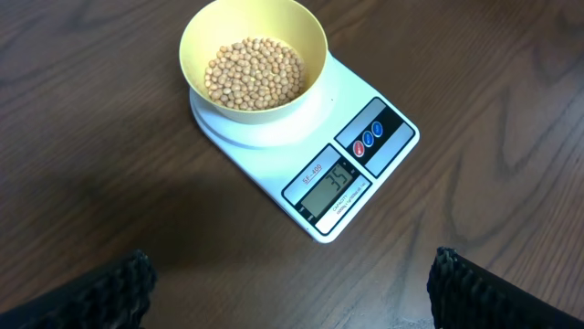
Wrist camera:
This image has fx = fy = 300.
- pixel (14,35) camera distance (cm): 33
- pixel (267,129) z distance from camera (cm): 26
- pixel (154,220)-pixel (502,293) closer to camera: pixel (502,293)
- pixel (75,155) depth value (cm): 28
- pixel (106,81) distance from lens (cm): 32
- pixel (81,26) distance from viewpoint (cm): 34
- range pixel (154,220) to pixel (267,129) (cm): 13
